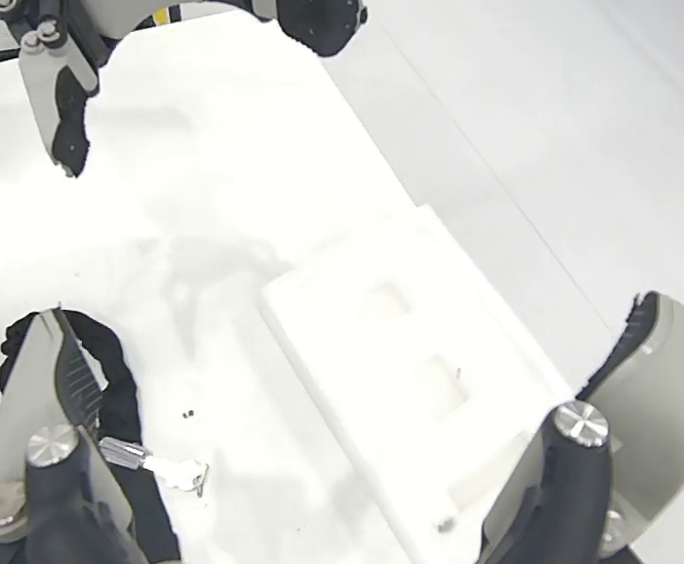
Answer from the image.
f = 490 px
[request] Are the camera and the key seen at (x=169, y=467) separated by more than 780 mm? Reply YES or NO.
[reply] NO
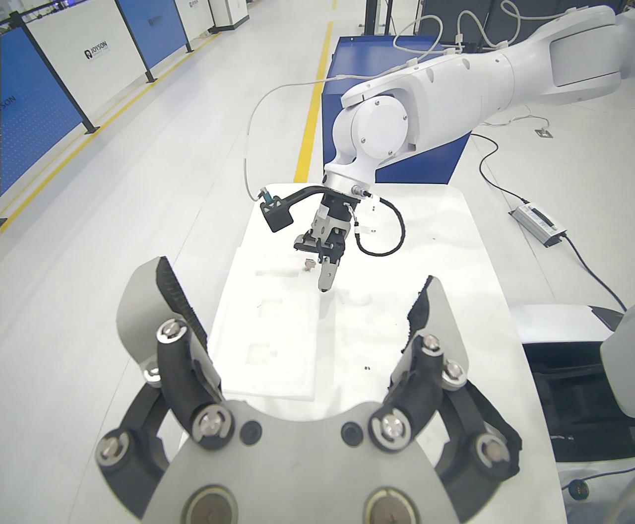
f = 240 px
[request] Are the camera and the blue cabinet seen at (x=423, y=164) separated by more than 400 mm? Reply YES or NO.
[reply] YES
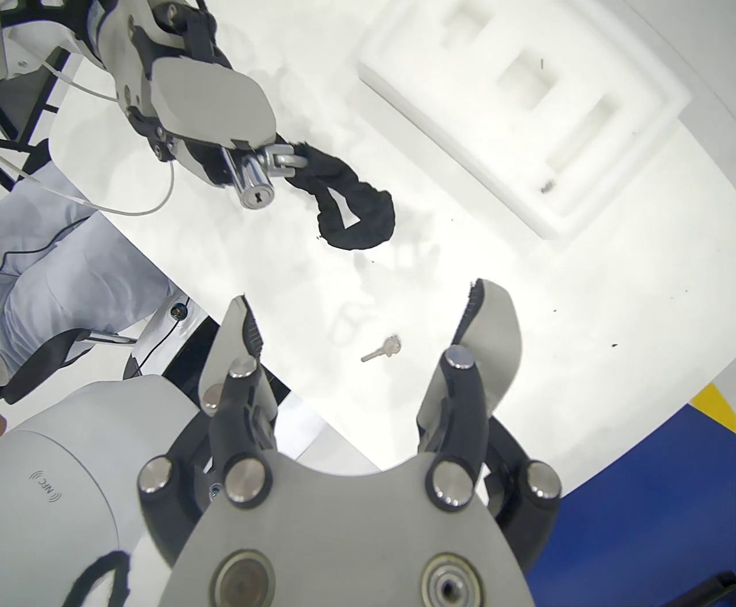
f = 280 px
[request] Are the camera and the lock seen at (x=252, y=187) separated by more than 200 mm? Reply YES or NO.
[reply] NO
